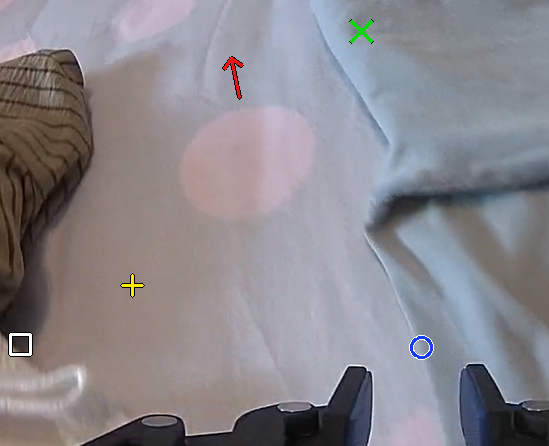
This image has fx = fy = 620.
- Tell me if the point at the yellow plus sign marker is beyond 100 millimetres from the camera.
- Yes.
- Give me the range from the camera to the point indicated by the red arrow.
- Roughly 353 millimetres.
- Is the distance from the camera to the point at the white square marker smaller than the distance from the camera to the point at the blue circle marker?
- No.
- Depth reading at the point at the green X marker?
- Roughly 299 millimetres.
